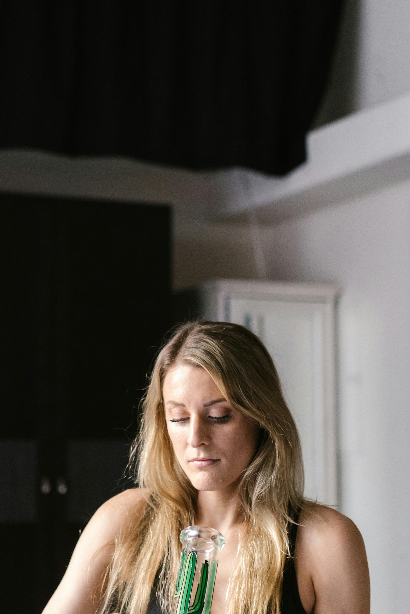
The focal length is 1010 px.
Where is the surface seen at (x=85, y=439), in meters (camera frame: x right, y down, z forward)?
(-0.41, 0.46, 3.44)

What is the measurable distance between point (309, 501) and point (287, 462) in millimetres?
83

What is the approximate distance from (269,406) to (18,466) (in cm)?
201

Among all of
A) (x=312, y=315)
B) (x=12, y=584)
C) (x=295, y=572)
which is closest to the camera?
(x=295, y=572)

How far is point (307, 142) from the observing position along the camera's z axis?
3.67 metres

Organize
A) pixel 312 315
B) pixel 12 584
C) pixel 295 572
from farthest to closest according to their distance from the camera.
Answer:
pixel 312 315 > pixel 12 584 > pixel 295 572

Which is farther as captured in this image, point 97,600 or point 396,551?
point 396,551

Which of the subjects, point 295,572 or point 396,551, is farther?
point 396,551

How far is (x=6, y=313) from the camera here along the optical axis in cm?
340

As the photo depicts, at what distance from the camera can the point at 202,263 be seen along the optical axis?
429 centimetres

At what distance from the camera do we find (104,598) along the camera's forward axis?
1.58 meters

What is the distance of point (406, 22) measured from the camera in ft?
11.7

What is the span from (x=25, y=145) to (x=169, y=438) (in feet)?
6.41

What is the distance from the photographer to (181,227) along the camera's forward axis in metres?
4.28

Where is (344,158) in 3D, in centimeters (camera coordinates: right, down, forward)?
(46, -49, 347)

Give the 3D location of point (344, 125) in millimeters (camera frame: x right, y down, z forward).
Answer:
(457, -596, 3473)

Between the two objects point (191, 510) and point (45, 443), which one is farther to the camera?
point (45, 443)

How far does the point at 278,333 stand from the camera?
3.82 m

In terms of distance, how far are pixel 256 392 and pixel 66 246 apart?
2.11 meters

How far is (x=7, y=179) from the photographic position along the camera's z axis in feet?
13.1

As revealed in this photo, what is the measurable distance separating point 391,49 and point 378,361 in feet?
3.51

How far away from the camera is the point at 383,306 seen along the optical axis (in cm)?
366

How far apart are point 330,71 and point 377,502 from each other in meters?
1.56
